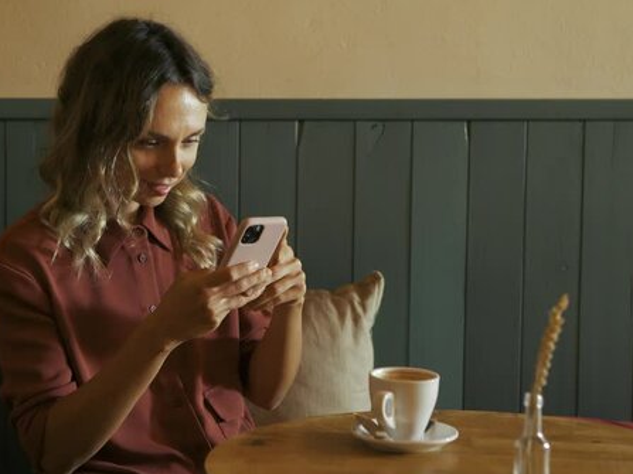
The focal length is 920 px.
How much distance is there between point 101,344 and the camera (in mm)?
1372

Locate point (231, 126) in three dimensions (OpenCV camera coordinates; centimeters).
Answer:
(-18, -24, 198)

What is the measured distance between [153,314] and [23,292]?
0.75ft

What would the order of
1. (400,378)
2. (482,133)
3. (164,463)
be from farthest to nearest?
(482,133) > (164,463) > (400,378)

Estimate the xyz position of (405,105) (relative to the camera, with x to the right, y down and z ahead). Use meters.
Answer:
(0.19, -0.28, 1.95)

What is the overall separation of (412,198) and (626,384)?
607 mm

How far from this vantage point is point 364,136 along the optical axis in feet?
6.46

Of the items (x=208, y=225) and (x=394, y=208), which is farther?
(x=394, y=208)

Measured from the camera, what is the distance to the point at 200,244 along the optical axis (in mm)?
1512

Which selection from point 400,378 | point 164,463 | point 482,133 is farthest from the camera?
point 482,133

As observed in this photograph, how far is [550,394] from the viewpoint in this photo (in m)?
2.00

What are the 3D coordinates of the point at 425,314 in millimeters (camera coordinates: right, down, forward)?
(237, 169, 2003)

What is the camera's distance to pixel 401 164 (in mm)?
1974

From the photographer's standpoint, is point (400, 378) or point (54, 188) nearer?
point (400, 378)

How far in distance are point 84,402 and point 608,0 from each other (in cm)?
138

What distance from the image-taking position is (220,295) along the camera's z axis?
1210 millimetres

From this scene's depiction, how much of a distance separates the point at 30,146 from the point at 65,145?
64cm

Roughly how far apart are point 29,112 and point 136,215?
0.65m

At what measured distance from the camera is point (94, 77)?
4.51 feet

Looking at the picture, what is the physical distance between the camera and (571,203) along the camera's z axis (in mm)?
1971

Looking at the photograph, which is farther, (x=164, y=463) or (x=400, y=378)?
(x=164, y=463)

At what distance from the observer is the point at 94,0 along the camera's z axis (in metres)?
1.99

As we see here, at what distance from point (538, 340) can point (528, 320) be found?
2.0 inches
